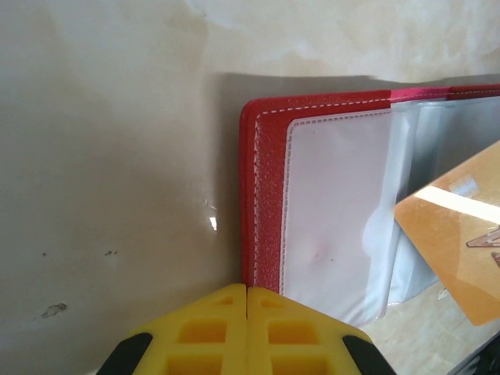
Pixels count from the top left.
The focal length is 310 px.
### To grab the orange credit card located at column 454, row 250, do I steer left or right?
right

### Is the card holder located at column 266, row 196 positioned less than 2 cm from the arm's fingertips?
no

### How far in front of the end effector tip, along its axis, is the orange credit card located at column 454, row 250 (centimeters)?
3.2 cm

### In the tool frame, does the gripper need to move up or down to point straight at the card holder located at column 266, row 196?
up

